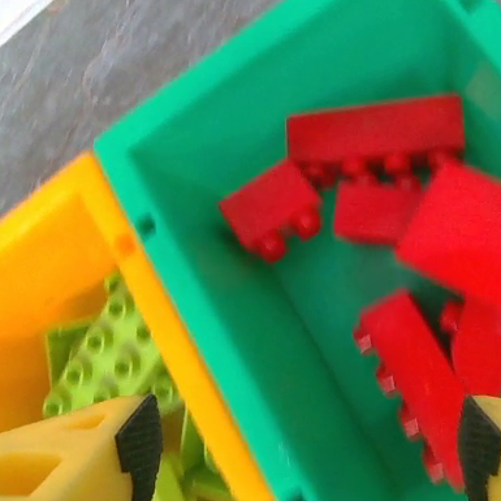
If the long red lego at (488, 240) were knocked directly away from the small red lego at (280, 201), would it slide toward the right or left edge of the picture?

Right.

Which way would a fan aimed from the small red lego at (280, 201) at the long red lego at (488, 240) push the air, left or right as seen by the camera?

Right.

